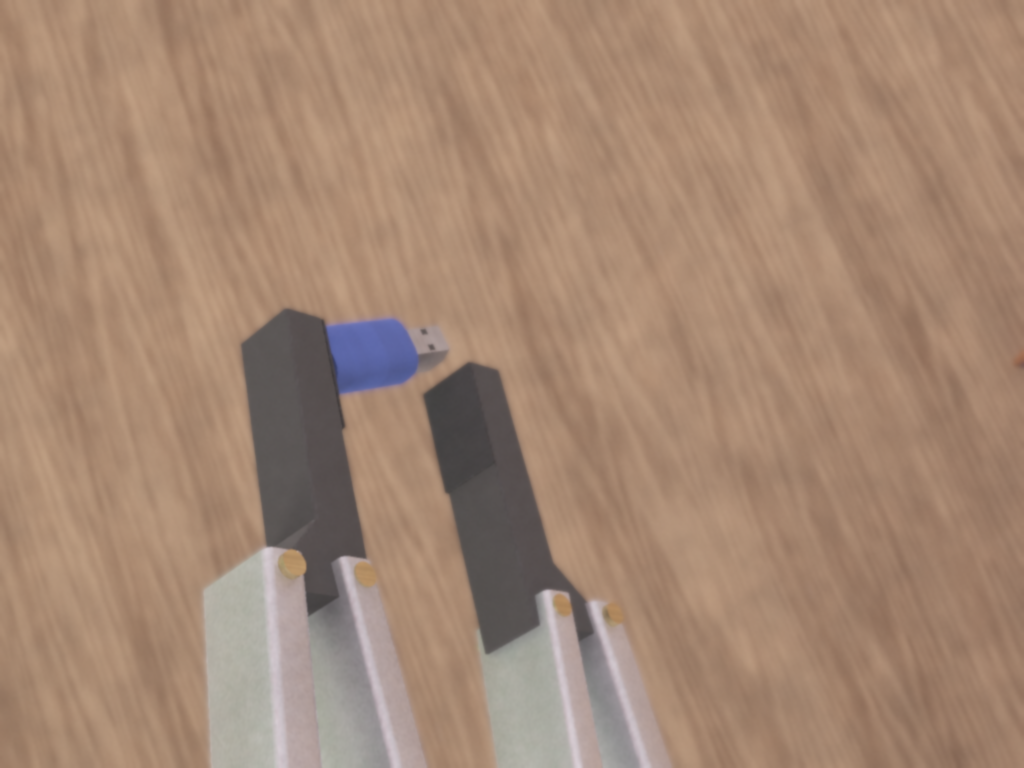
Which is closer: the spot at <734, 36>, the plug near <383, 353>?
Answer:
The plug near <383, 353>.
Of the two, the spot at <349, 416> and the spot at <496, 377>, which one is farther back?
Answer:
The spot at <349, 416>.
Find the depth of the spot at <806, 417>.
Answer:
~1.66 m.
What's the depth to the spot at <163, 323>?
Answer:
~1.69 m.
